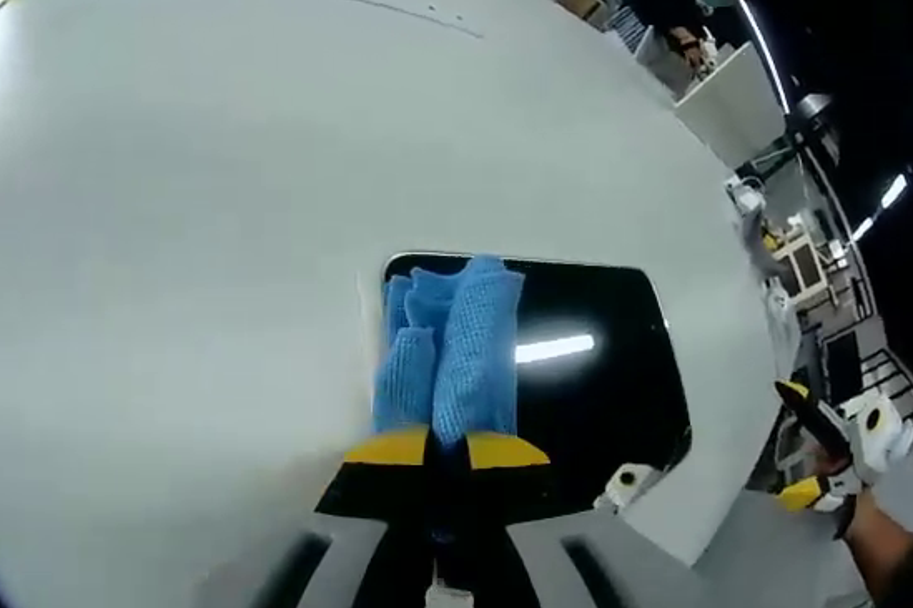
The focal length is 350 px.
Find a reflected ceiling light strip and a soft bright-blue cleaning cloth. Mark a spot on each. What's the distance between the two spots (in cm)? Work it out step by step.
Reflected ceiling light strip: at (551, 349), depth ≈ 18.6 cm
Soft bright-blue cleaning cloth: at (448, 371), depth ≈ 12.2 cm
Offset across the image ≈ 5.9 cm
Depth offset = 18.6 − 12.2 = 6.4 cm
Total distance = √(offset across the image² + depth offset²) = √(5.9² + 6.4²) = 8.7 cm
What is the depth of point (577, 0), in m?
2.70
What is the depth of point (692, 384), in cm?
25.2
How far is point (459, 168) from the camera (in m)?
0.22
